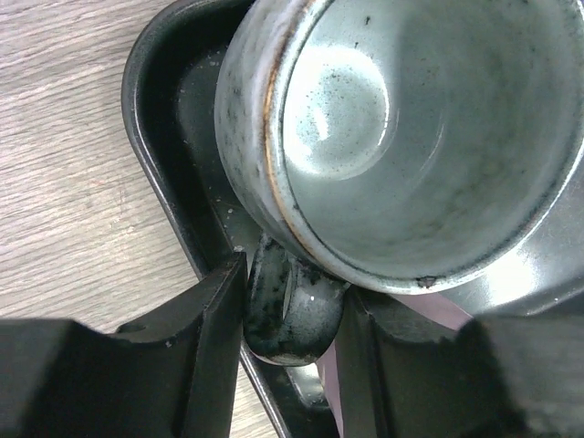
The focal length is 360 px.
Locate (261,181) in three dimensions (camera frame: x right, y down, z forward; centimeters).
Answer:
(-0.7, -0.9, 7.9)

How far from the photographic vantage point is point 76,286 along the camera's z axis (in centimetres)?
15.6

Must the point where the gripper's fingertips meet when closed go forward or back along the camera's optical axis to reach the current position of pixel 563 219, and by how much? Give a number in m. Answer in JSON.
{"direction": "forward", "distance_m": 0.067}

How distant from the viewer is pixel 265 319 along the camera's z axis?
11.5cm

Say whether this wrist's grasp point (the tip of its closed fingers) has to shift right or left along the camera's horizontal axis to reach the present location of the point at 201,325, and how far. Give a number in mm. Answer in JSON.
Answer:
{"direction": "left", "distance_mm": 17}

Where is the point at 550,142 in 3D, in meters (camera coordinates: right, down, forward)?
(0.068, -0.020, 0.092)

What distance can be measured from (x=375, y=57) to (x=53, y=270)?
15.8cm

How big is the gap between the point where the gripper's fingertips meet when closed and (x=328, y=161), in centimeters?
4.5

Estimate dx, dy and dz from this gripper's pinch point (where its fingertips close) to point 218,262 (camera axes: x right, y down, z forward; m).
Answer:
(-0.030, 0.001, 0.008)

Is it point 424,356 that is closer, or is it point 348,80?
point 424,356

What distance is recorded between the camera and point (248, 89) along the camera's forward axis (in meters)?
0.07

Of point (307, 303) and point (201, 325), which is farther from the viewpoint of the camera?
point (307, 303)

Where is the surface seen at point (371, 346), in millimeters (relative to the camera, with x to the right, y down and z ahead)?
(15, 24, 67)

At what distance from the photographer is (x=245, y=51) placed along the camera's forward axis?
0.08 metres

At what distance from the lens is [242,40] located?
8.2 cm

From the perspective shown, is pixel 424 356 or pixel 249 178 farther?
pixel 249 178

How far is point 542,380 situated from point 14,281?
0.18 meters

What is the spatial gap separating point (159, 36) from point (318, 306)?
99 mm

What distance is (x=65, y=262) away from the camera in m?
0.15

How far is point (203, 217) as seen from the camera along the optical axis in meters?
0.15

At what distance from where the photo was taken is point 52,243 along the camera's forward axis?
147 mm

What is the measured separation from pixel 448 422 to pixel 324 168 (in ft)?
0.39

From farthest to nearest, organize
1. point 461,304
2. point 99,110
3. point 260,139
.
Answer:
point 461,304, point 99,110, point 260,139

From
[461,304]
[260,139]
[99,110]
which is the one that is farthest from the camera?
[461,304]

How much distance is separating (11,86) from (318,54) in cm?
11.1

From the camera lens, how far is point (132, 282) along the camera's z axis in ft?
0.53

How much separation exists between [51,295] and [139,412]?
0.13 m
